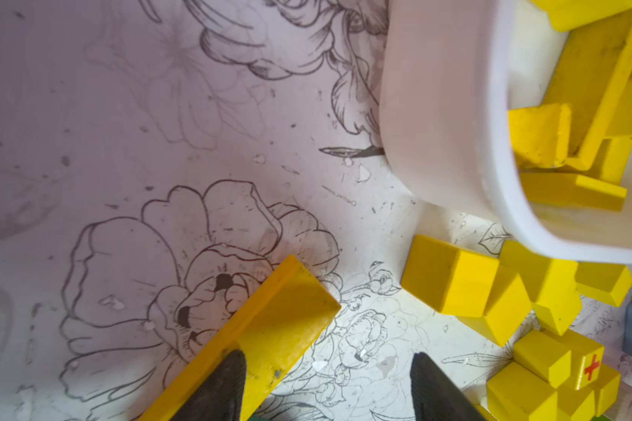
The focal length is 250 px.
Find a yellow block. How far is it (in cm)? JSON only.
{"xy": [449, 276], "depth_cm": 11.6}
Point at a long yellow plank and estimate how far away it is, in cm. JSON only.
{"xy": [603, 48], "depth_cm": 13.3}
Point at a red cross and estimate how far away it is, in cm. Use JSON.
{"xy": [592, 367], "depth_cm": 19.0}
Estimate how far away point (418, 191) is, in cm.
11.2
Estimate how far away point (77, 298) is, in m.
0.087
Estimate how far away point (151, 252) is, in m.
0.093
